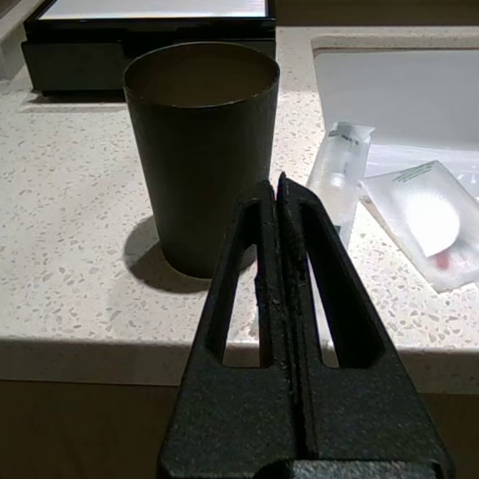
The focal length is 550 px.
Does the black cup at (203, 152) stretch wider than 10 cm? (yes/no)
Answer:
no
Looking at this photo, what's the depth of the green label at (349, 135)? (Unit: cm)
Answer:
43.1 cm
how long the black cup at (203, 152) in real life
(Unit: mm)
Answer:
130 mm
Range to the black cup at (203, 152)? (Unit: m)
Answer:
0.263 m
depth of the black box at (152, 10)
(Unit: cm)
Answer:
49.5 cm
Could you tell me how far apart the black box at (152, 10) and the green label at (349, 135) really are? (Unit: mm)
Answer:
218 mm
